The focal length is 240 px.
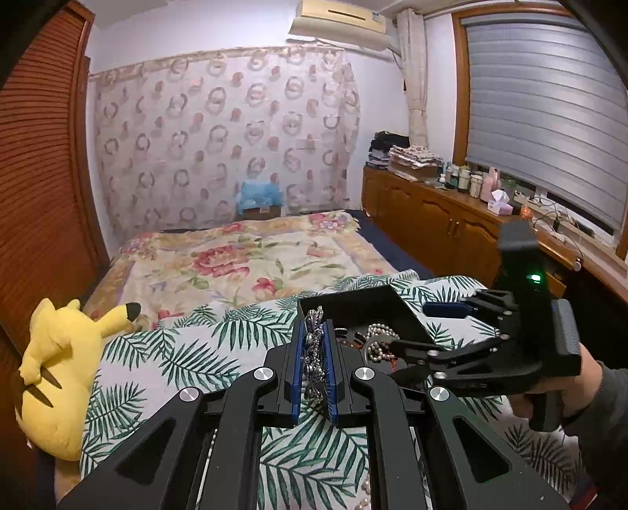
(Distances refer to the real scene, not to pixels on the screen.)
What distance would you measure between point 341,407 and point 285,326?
0.863 feet

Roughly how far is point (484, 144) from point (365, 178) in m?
1.178

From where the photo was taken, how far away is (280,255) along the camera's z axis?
1.078m

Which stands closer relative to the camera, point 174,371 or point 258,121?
point 174,371

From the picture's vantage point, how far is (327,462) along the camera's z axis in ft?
0.559

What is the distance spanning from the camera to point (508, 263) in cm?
10.7

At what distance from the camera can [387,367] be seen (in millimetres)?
263

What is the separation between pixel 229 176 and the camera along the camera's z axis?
1810 mm

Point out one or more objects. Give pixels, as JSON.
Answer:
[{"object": "silver ornamental chain", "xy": [314, 345]}]

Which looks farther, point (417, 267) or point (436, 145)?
point (436, 145)

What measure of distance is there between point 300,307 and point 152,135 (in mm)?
1996

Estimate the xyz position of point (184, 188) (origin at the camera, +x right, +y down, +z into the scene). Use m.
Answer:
(-1.061, -0.646, 1.701)

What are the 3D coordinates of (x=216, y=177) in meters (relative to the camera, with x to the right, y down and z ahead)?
(-0.793, -0.736, 1.769)

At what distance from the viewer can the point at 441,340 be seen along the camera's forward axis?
0.299m

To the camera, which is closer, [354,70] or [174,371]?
[174,371]

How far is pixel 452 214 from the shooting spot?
1303 millimetres

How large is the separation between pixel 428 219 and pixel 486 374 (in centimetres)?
159.9

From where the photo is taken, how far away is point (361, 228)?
1358 millimetres
